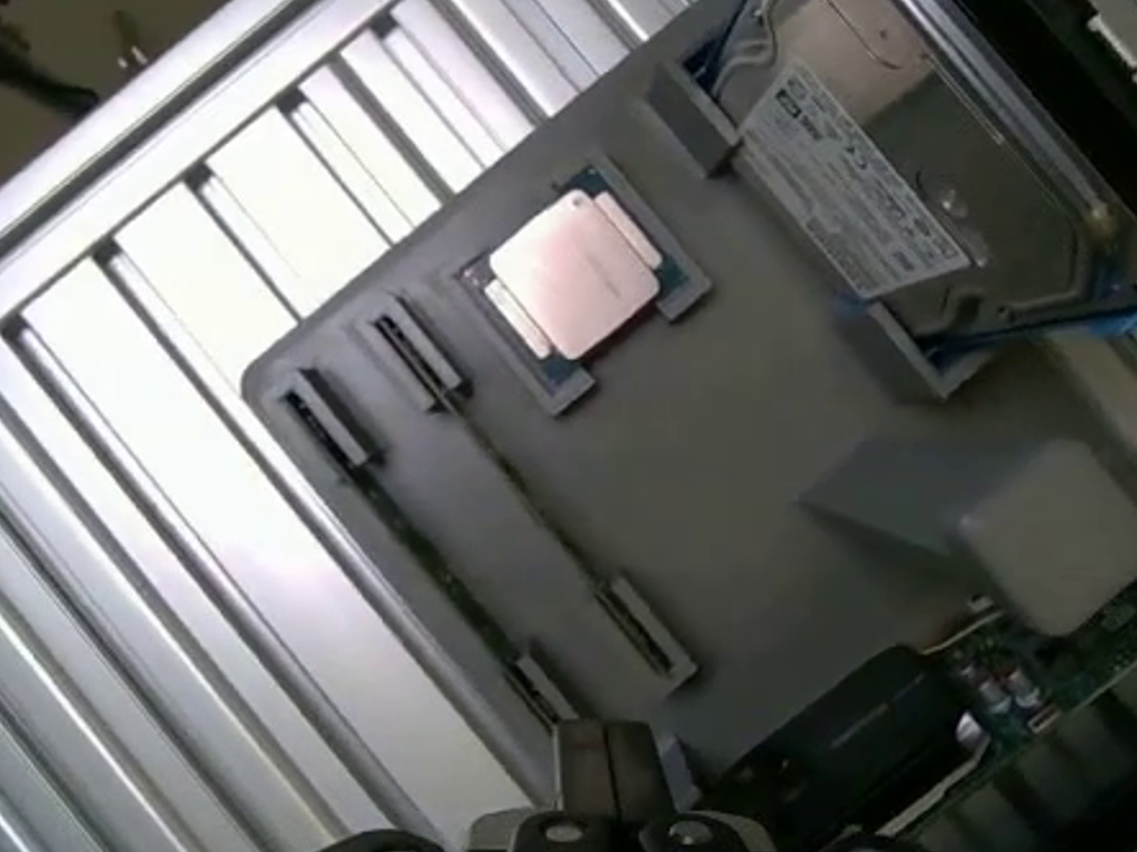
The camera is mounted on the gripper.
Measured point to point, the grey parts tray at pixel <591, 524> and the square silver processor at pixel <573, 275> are three inches apart.
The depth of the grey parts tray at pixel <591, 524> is thirteen inches.
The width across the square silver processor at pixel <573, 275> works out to two inches.
